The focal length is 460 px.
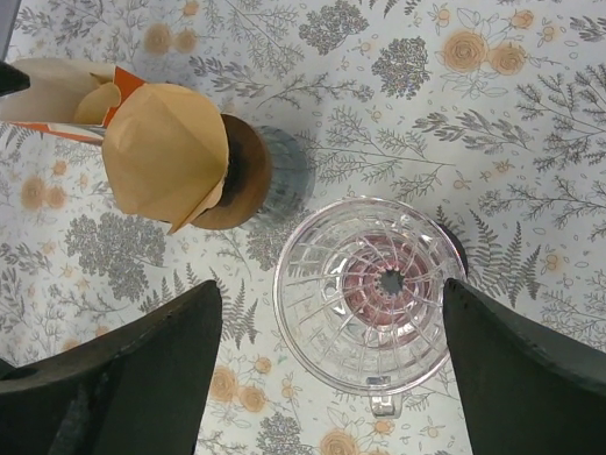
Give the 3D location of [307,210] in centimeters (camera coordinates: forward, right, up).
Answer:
(47.8, 0.5, 1.8)

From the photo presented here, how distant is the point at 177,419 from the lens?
109mm

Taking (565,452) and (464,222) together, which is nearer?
(565,452)

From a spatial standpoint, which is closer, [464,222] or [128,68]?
[464,222]

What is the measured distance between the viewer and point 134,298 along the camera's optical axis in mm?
558

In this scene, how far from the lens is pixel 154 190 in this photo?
1.057ft

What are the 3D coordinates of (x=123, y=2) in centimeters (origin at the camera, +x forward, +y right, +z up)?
(58.3, -22.3, 28.0)

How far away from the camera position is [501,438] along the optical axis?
0.310 feet

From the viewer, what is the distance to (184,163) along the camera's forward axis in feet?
1.04

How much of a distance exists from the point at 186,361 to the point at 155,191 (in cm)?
22.7

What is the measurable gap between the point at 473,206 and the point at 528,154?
0.07m

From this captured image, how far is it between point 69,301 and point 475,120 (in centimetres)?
52.8

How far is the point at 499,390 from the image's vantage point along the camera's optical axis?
96mm

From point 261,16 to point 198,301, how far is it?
46.0cm

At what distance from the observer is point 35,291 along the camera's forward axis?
618 millimetres

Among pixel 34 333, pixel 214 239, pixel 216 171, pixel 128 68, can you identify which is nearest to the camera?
pixel 216 171

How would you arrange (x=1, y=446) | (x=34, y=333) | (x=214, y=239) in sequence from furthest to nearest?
(x=34, y=333), (x=214, y=239), (x=1, y=446)

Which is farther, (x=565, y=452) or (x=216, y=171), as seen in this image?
(x=216, y=171)

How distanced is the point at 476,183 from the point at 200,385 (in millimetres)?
357

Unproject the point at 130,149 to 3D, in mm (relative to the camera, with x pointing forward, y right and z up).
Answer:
(324, -119, 54)

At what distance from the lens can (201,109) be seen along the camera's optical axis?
31.9 centimetres

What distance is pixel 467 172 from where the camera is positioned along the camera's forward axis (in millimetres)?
420

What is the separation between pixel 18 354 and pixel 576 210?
689mm
